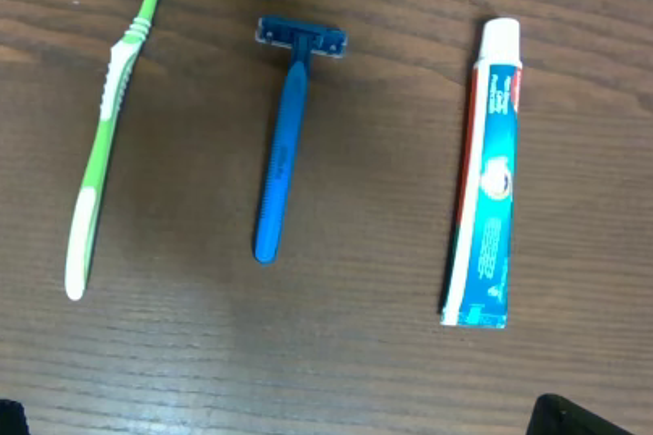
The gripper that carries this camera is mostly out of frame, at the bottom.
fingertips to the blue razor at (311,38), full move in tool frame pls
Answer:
right 2.1 centimeters, then up 4.9 centimeters, then forward 18.9 centimeters
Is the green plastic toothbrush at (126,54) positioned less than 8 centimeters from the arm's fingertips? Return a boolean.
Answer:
false
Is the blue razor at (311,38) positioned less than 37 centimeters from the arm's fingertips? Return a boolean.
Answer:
true
